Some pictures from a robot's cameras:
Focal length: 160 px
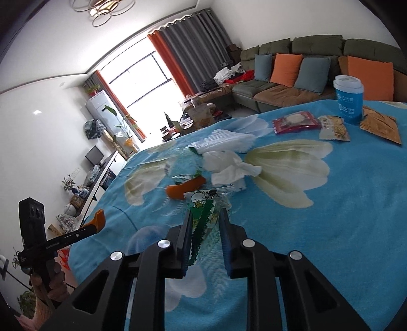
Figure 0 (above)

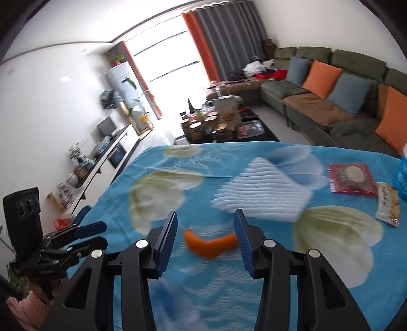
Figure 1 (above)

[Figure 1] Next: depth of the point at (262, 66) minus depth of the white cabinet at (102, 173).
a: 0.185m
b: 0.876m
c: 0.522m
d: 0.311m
d
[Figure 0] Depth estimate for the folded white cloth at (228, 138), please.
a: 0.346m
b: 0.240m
b
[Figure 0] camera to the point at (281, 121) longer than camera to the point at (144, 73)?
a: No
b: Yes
a
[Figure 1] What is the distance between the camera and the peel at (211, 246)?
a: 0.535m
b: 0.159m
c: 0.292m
b
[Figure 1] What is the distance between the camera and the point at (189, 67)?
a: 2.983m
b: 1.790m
a
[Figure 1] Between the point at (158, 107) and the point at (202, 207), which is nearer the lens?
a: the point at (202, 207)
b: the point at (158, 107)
a
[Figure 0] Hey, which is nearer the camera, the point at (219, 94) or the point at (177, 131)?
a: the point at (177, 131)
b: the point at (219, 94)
a
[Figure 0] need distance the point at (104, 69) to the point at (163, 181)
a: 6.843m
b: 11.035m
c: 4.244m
c
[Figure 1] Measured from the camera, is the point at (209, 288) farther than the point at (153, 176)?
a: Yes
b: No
b
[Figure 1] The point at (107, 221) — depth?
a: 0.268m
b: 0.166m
a
